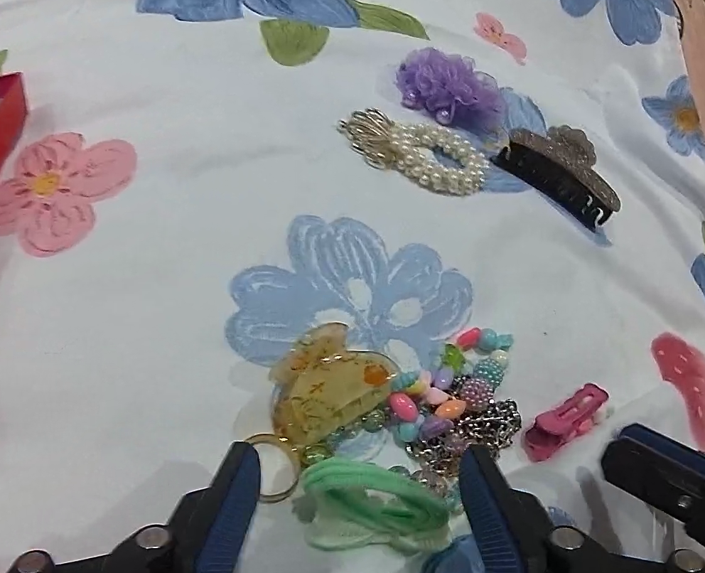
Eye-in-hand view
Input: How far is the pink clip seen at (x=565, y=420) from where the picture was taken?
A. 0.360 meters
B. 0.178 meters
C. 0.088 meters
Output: B.
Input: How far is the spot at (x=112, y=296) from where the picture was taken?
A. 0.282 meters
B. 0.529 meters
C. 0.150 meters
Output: C.
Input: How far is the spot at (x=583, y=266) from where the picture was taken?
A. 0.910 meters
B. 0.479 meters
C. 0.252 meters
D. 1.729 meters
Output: C.
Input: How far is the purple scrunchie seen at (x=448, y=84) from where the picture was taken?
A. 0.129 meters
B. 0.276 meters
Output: B.
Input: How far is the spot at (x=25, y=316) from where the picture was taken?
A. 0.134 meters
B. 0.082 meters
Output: A.
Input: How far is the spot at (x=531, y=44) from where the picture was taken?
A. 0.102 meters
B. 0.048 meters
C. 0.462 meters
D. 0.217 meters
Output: C.
